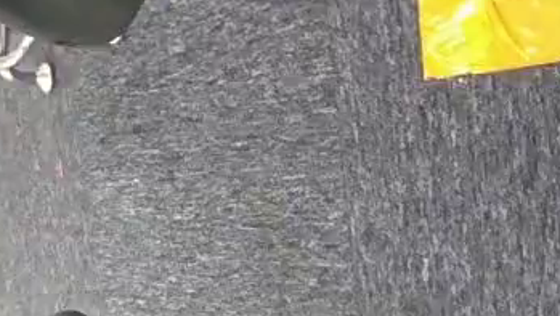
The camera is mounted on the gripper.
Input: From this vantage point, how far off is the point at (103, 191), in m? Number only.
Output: 0.989
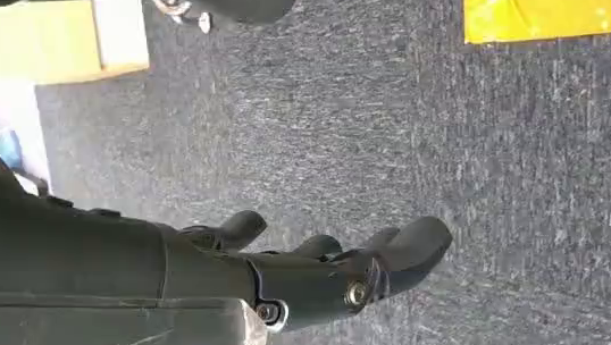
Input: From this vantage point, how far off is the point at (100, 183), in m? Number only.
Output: 1.833
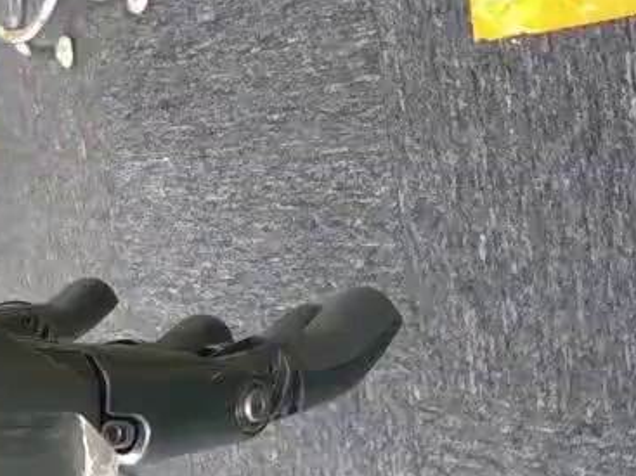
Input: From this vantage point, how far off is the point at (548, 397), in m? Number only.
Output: 0.653
